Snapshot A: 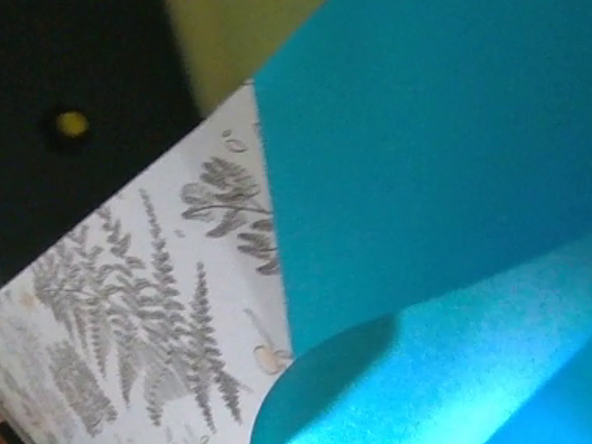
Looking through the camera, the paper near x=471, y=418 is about 4.3 inches away.
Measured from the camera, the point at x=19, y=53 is 2.6 inches away.
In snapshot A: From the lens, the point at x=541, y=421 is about 3.9 inches away.
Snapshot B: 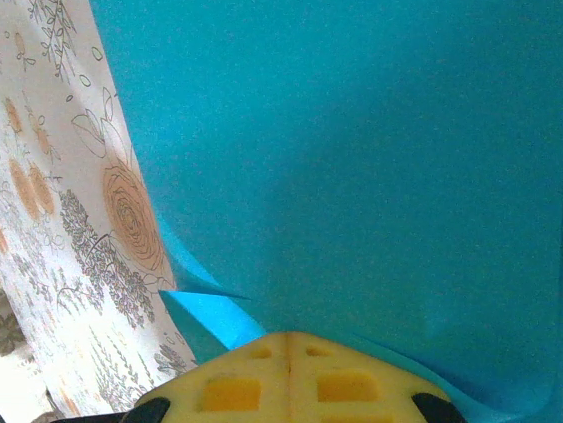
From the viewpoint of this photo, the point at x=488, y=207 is 2.0 inches away.
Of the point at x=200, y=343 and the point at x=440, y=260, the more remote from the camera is the point at x=200, y=343.
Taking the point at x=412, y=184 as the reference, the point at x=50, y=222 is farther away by 6.4 inches.
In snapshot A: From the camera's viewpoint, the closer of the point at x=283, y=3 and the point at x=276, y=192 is the point at x=283, y=3.
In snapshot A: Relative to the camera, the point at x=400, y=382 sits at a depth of 4.6 inches.
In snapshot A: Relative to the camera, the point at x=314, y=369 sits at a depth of 5.1 inches.
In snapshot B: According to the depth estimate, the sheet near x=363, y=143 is 2.4 inches from the camera.
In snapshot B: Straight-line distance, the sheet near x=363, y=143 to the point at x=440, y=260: 0.8 inches.
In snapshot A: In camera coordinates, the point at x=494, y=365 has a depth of 4.0 inches.
